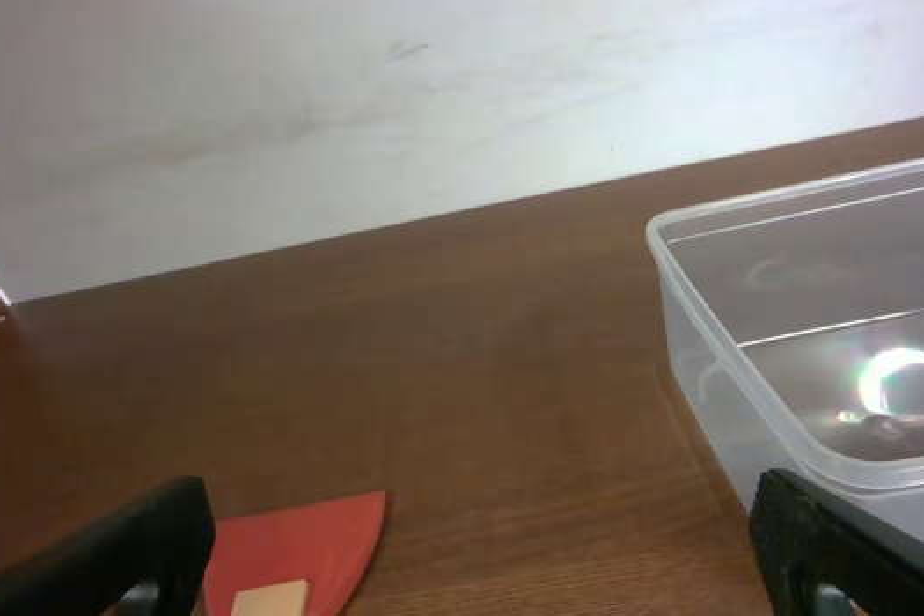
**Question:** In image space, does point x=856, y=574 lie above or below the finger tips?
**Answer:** In the image, point x=856, y=574 is below the finger tips.

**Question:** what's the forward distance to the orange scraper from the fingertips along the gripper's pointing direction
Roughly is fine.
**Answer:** 13 cm more.

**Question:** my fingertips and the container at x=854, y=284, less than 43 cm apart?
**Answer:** Yes.

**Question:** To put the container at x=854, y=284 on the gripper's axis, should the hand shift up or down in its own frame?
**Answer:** For pointing at the container at x=854, y=284, the required vertical shift in the gripper frame is down.

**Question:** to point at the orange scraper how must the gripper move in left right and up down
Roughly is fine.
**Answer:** 9 cm to the left and 16 cm down to line up with the orange scraper.

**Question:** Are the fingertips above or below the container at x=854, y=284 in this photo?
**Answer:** The fingertips appear below the container at x=854, y=284 in the photo.

